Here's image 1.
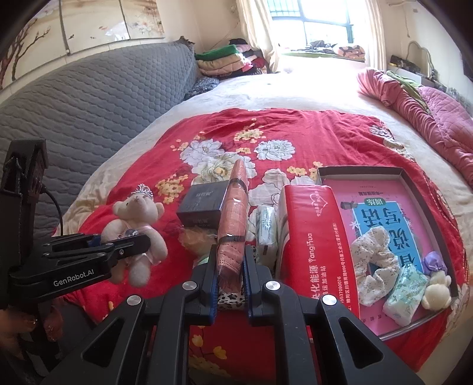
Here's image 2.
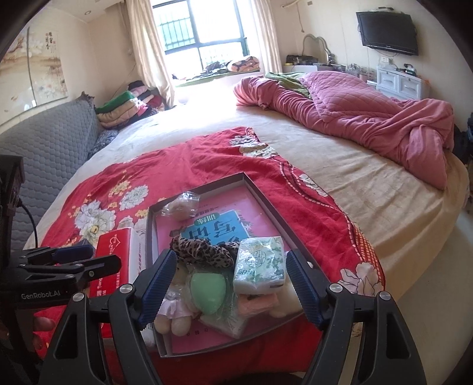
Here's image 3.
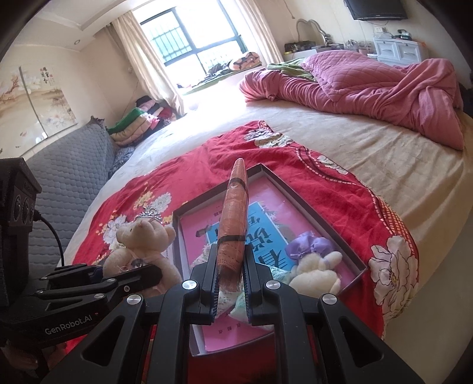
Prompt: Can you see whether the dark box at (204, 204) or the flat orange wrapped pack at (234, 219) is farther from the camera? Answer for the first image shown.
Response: The dark box

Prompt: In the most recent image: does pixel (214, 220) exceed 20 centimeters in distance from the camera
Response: Yes

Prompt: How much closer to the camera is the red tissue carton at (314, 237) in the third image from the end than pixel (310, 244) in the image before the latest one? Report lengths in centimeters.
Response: 9.3 centimeters

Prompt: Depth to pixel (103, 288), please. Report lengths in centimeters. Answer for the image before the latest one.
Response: 17.1 centimeters

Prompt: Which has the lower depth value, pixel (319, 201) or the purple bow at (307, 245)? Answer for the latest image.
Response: The purple bow at (307, 245)

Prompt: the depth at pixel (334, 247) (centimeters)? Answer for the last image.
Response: 20.1 centimeters

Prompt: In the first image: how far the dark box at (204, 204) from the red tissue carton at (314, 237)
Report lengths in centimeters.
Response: 16.1 centimeters

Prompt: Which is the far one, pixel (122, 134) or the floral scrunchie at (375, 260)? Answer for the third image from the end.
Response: Pixel (122, 134)

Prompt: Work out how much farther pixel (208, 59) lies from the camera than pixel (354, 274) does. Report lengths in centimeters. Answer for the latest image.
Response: 254.6 centimeters

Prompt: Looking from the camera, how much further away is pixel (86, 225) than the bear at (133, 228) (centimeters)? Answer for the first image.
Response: 16.7 centimeters

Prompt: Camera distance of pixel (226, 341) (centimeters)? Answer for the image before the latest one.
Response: 17.7 centimeters

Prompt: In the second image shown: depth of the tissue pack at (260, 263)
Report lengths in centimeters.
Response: 19.0 centimeters

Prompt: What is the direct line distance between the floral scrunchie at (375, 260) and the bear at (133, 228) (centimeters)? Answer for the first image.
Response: 30.4 centimeters

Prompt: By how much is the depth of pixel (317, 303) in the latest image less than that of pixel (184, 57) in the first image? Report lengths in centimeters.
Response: 116.4 centimeters

